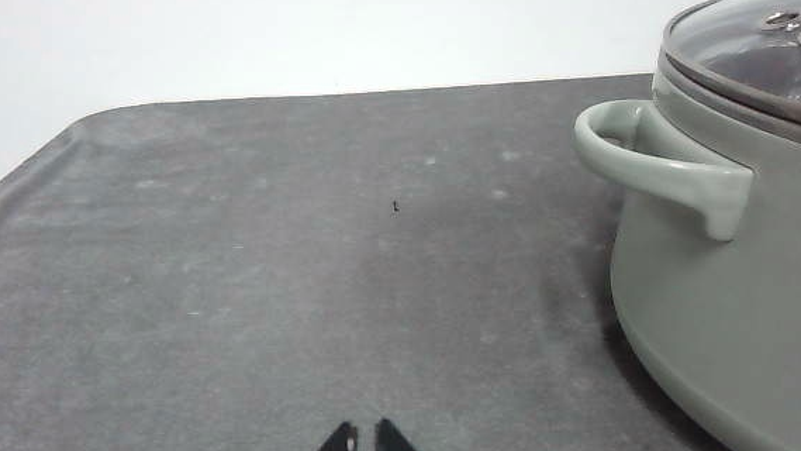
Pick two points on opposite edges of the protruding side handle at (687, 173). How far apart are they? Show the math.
Physical size ≈ 7.0 cm
Opposite edges: (581, 113), (746, 206)
Size in pixels = √((746 − 581)² + (206 − 113)²) = 189 px
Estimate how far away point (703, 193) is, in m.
0.202
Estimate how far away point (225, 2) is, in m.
0.683
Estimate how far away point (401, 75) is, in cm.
71.9
